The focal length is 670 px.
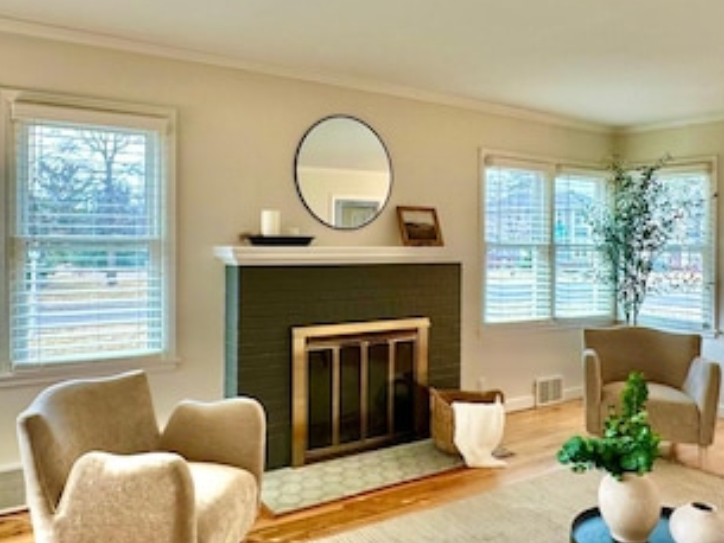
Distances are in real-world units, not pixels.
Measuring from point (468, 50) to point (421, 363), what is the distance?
2044 mm

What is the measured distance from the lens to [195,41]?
3.70 meters

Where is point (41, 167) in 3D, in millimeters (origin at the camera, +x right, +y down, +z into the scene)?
(-1643, -530, 3463)

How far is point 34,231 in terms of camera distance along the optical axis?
344cm

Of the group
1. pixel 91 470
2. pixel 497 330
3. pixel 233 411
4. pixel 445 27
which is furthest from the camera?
pixel 497 330

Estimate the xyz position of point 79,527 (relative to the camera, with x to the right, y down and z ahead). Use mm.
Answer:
(-979, 891, 2291)

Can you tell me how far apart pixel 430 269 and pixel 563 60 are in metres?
1.58

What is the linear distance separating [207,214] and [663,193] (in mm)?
3875

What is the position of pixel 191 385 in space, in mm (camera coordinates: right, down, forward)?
(-1004, 673, 3917)

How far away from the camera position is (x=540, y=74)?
4368 mm

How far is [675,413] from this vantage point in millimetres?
4099

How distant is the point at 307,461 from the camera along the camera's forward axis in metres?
4.10

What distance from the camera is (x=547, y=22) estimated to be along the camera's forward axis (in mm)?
3368

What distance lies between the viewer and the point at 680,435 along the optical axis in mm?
4082

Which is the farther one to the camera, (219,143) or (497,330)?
(497,330)

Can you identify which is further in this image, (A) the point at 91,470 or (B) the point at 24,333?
(B) the point at 24,333

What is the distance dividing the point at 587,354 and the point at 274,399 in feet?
6.73

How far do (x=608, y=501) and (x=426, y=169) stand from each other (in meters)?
3.12

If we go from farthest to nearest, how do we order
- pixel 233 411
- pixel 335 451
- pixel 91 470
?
pixel 335 451
pixel 233 411
pixel 91 470

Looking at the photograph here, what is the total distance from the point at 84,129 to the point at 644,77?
3400 millimetres

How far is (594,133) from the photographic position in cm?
602

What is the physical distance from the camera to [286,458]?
4.03 metres

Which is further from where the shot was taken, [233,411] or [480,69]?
[480,69]
